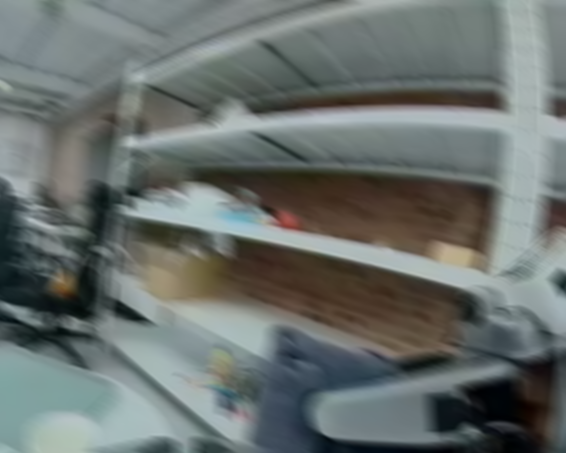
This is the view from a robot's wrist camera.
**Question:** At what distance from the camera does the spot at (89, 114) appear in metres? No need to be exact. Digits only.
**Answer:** 3.7

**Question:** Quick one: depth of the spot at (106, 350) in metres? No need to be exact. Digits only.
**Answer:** 1.8

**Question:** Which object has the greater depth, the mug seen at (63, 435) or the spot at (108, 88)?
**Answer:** spot at (108, 88)

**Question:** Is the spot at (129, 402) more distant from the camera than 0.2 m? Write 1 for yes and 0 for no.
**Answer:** 1

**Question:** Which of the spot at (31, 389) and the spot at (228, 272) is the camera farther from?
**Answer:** spot at (228, 272)

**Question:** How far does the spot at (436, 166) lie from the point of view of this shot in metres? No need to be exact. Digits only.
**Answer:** 1.4

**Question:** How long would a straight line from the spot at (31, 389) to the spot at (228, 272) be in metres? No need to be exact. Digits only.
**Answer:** 1.7

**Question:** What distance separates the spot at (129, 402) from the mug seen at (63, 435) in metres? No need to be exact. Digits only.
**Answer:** 0.2

